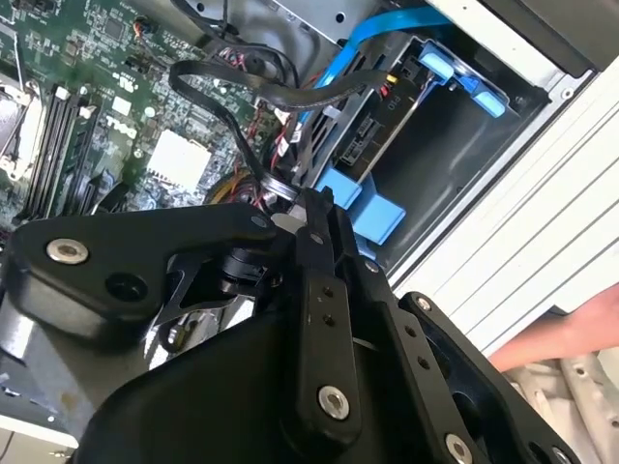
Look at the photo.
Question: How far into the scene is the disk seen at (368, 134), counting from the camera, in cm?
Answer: 19.8 centimetres

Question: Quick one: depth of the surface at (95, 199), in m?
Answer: 0.357 metres

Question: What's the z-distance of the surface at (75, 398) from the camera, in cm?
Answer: 6.4 centimetres

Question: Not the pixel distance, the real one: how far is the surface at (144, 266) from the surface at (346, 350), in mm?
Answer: 45 millimetres

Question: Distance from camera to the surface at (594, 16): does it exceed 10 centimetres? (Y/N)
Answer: Y

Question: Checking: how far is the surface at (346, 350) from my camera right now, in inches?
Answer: 3.2 inches

